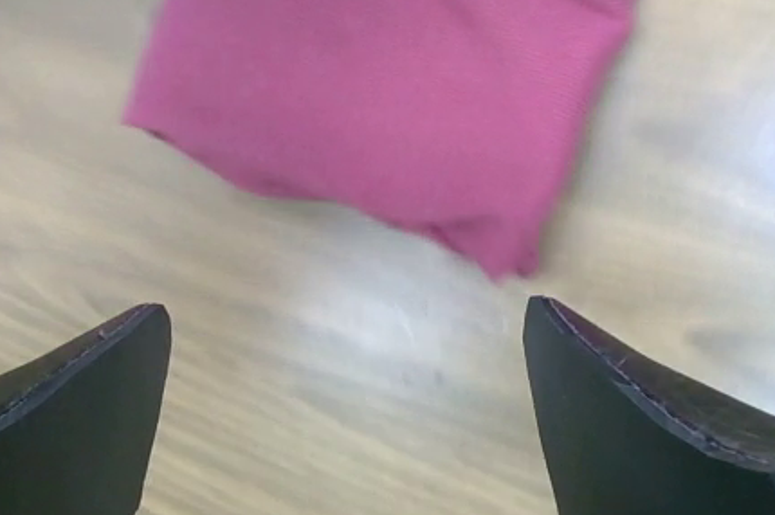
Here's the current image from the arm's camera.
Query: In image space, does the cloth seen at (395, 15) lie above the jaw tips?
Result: yes
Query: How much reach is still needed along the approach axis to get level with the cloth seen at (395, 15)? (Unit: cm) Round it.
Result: approx. 16 centimetres
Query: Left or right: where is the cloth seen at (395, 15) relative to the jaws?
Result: right
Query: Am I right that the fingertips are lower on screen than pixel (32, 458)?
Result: no
